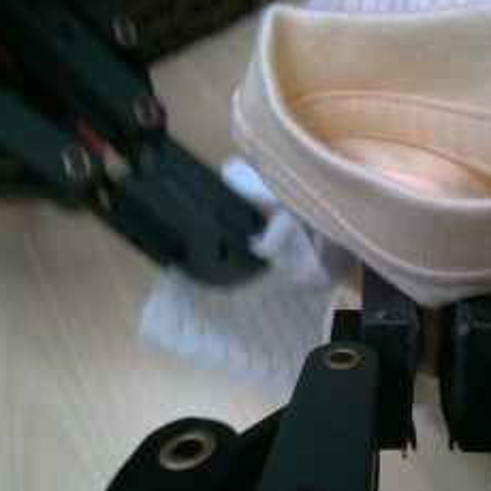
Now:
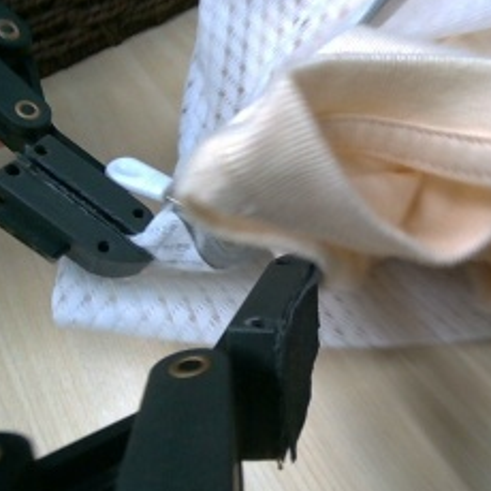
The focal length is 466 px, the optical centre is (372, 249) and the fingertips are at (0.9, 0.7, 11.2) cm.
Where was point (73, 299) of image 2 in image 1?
[166, 317]
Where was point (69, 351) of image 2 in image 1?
[147, 373]
